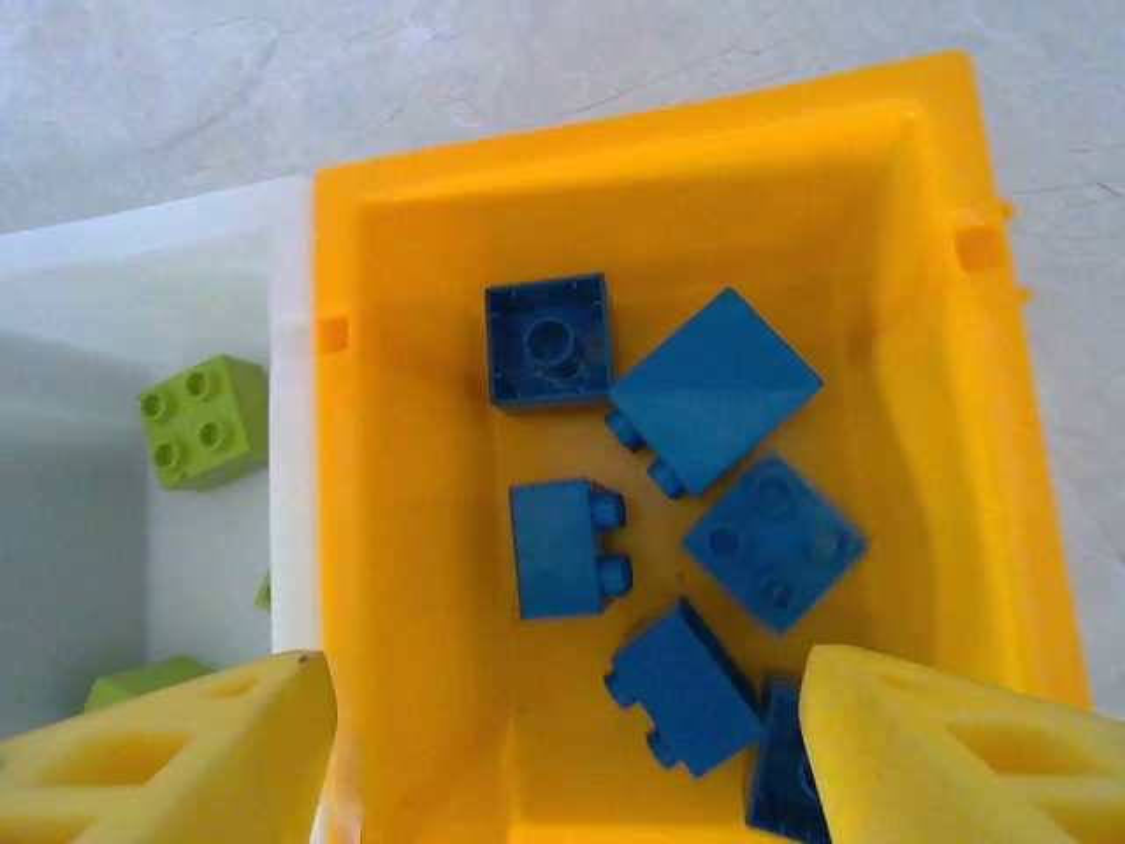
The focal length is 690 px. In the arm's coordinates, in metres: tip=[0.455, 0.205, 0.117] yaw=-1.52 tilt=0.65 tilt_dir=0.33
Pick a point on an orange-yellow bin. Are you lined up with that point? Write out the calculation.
Orange-yellow bin: pixel (985, 458)
Where the gripper would land if lowered vertically: (632, 616)
Gap right in the picture ≈ 0.062 m
Gap up in the picture ≈ 0.031 m
Picture right, in the arm's axes = (cos(yaw), sin(yaw)) = (cos(-1.52), sin(-1.52)) = (0.051, -0.999)
Picture up, in the arm's axes = (-sin(yaw), cos(yaw)) = (0.999, 0.051)
Move = gap right * picture right + gap up * picture up = 0.062 * (0.051, -0.999) + 0.031 * (0.999, 0.051) = (0.034, -0.060) m
Target = tip + move = (0.455, 0.205) + (0.034, -0.060) = (0.489, 0.145) m
Distance to move = sqrt(0.034^2 + (-0.060)^2) = 0.069 m
Lined up (within 0.02 m)? 0.069 >= 0.02, so no
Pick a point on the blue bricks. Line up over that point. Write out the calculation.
Blue bricks: pixel (712, 387)
Where the gripper would land if lowered vertically: (632, 616)
Gap right in the picture ≈ 0.022 m
Gap up in the picture ≈ 0.053 m
Picture right, in the arm's axes = (cos(yaw), sin(yaw)) = (cos(-1.52), sin(-1.52)) = (0.051, -0.999)
Picture up, in the arm's axes = (-sin(yaw), cos(yaw)) = (0.999, 0.051)
Move = gap right * picture right + gap up * picture up = 0.022 * (0.051, -0.999) + 0.053 * (0.999, 0.051) = (0.054, -0.019) m
Target = tip + move = (0.455, 0.205) + (0.054, -0.019) = (0.509, 0.186) m
Distance to move = sqrt(0.054^2 + (-0.019)^2) = 0.057 m
Lined up already (within 0.02 m)? 0.057 >= 0.02, so no
